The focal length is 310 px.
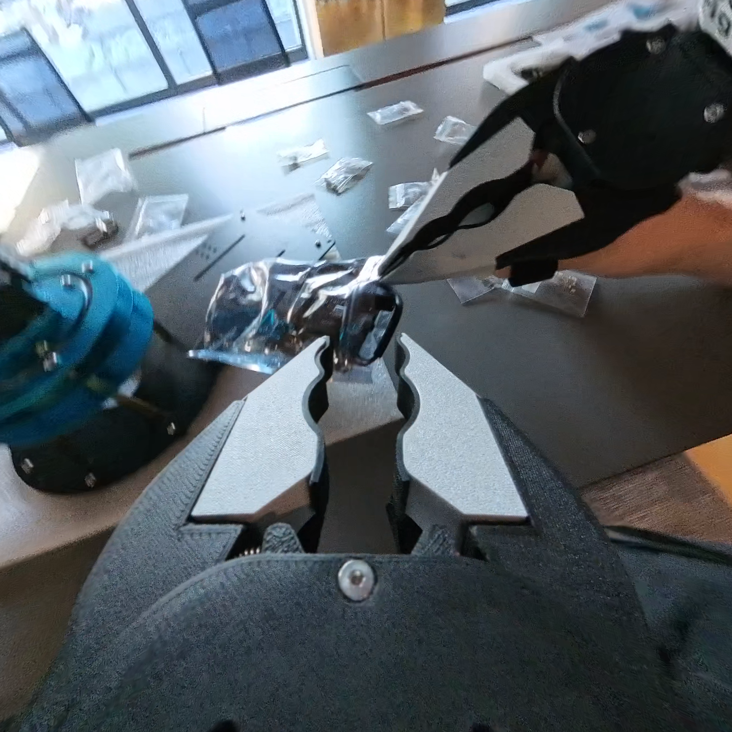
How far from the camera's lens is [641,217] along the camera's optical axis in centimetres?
13.6

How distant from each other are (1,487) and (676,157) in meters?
0.423

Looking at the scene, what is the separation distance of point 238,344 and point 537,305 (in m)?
0.220

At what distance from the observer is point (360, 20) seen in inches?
85.52

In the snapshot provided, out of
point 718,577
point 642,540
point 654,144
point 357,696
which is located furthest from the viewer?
point 642,540

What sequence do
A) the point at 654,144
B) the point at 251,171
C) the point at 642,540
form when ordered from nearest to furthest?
the point at 654,144 → the point at 642,540 → the point at 251,171

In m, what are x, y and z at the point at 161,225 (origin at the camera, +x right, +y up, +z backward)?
(-0.231, 0.158, -0.346)

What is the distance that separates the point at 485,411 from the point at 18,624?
0.279 metres

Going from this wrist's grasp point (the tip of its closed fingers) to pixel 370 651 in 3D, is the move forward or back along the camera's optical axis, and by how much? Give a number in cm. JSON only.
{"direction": "back", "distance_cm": 11.0}

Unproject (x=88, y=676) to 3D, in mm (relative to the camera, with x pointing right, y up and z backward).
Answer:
(-39, -44, -43)

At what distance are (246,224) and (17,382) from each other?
22.9 cm

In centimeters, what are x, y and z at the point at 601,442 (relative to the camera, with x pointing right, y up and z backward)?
(13.6, -4.4, -17.8)

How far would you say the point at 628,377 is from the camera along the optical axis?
195 millimetres

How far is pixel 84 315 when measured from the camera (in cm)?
17.4

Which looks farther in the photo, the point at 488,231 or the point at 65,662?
the point at 488,231

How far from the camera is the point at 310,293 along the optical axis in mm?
192

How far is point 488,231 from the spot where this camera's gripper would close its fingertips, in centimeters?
8.2

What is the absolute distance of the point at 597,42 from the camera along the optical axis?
1.410 feet

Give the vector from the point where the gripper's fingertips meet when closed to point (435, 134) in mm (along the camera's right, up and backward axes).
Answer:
(82, 254, -203)

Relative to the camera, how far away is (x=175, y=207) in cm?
36.0

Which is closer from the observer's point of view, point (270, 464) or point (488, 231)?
point (270, 464)

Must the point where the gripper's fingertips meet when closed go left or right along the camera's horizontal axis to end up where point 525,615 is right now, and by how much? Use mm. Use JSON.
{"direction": "right", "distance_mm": 24}

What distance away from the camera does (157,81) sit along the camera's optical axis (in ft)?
8.422

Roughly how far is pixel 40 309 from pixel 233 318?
0.097 metres

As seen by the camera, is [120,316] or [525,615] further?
[120,316]

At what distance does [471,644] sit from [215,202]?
1.432ft

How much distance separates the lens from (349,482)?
0.186m
